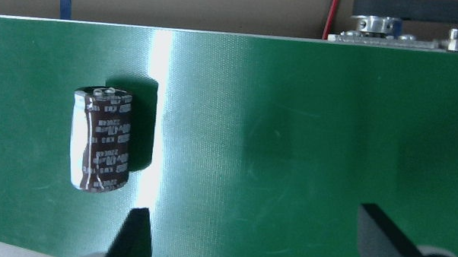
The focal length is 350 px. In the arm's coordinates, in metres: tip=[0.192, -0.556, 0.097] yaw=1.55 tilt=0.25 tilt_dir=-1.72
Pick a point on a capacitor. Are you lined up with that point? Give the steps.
Capacitor: pixel (100, 122)
Going straight down, the gripper lands at: (262, 190)
Error right in the image: about -0.081 m
Error up in the image: about 0.039 m
Image right, in the arm's axes = (cos(yaw), sin(yaw)) = (cos(1.55), sin(1.55)) = (0.021, 1.000)
Image up, in the arm's axes = (-sin(yaw), cos(yaw)) = (-1.000, 0.021)
Move = error right * image right + error up * image up = -0.081 * (0.021, 1.000) + 0.039 * (-1.000, 0.021) = (-0.041, -0.080) m
New position = tip + move = (0.192, -0.556) + (-0.041, -0.080) = (0.151, -0.636) m
Length of the move = sqrt((-0.041)^2 + (-0.080)^2) = 0.090 m
Lined up (within 0.02 m)? 0.090 >= 0.02, so no
